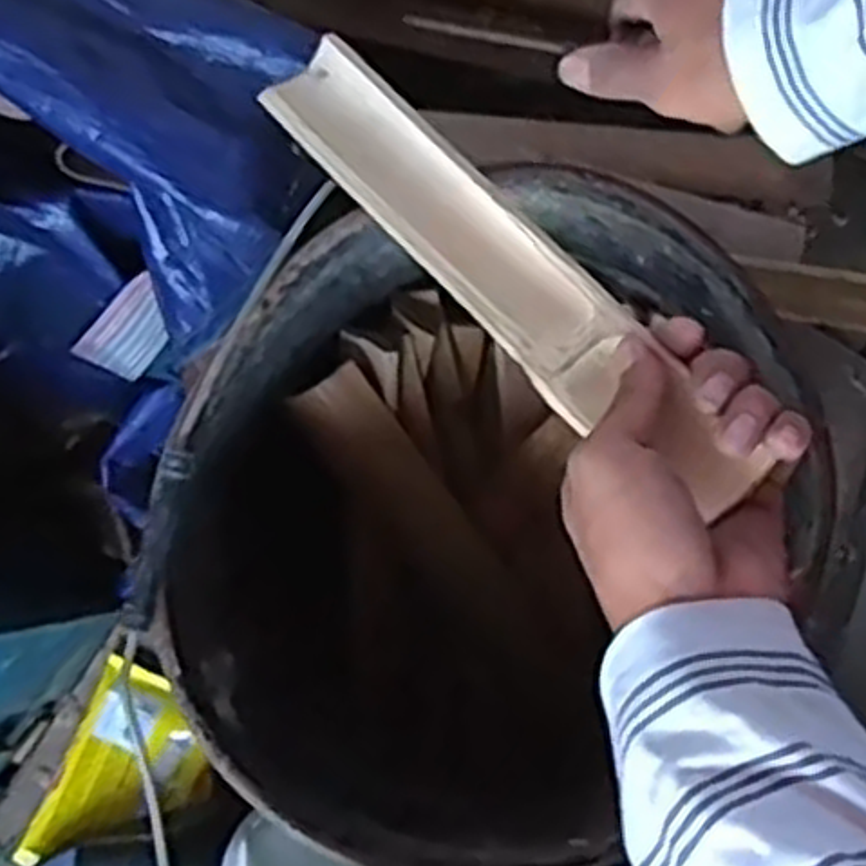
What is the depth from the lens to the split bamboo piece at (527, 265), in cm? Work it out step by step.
Edges: (305, 66), (736, 508)
True span parallel to the image plane ≈ 25.6 cm
Span in the image = √((736 − 305)² + (508 − 66)²) = 617 px
Focal length ≈ 1190 px
Distance = focal length × true span / span in the image = 1190 × 25.6 / 617 = 49.4 cm
